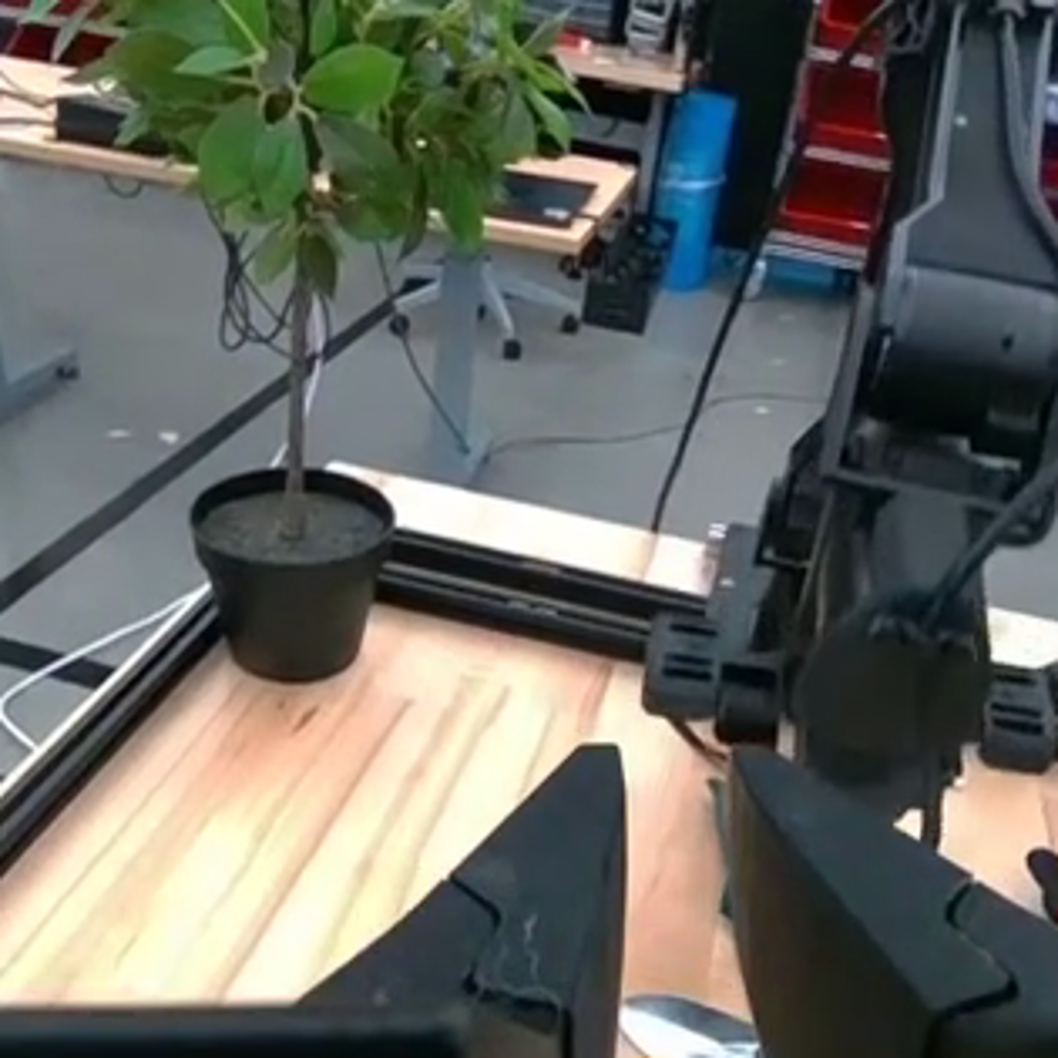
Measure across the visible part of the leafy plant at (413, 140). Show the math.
True size ≈ 18.8 cm
Edges: (225, 234), (559, 68)
Size in the image = √((559 − 225)² + (234 − 68)²) = 373 px
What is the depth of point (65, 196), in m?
4.308
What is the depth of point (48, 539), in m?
2.320
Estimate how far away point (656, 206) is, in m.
4.391
